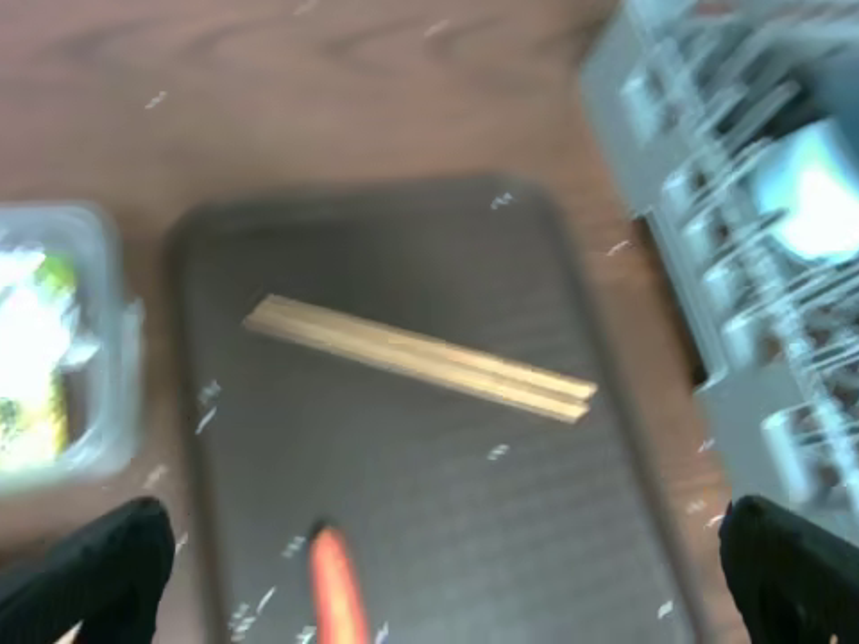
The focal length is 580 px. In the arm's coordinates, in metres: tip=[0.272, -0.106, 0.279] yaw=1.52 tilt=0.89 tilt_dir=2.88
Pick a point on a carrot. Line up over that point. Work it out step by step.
Carrot: pixel (335, 591)
Where the gripper would land: (332, 559)
Offset right in the picture ≈ 0.003 m
Offset up in the picture ≈ -0.017 m
Picture right, in the arm's axes = (cos(yaw), sin(yaw)) = (cos(1.52), sin(1.52)) = (0.051, 0.999)
Picture up, in the arm's axes = (-sin(yaw), cos(yaw)) = (-0.999, 0.051)
Move = offset right × picture right + offset up × picture up = 0.003 × (0.051, 0.999) + (-0.017) × (-0.999, 0.051) = (0.017, 0.002) m
Target = tip + move = (0.272, -0.106) + (0.017, 0.002) = (0.289, -0.104) m
Length of the move = √(0.017² + 0.002²) = 0.017 m
Lined up before moving (within 0.02 m)? 0.017 < 0.02, so yes
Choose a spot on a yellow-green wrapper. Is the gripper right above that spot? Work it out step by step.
Yellow-green wrapper: pixel (27, 412)
Where the gripper would land: (332, 559)
Offset right in the picture ≈ -0.177 m
Offset up in the picture ≈ 0.074 m
Picture right, in the arm's axes = (cos(yaw), sin(yaw)) = (cos(1.52), sin(1.52)) = (0.051, 0.999)
Picture up, in the arm's axes = (-sin(yaw), cos(yaw)) = (-0.999, 0.051)
Move = offset right × picture right + offset up × picture up = -0.177 × (0.051, 0.999) + 0.074 × (-0.999, 0.051) = (-0.083, -0.173) m
Target = tip + move = (0.272, -0.106) + (-0.083, -0.173) = (0.189, -0.279) m
Length of the move = √((-0.083)² + (-0.173)²) = 0.192 m
Lined up (within 0.02 m)? 0.192 ≥ 0.02, so no
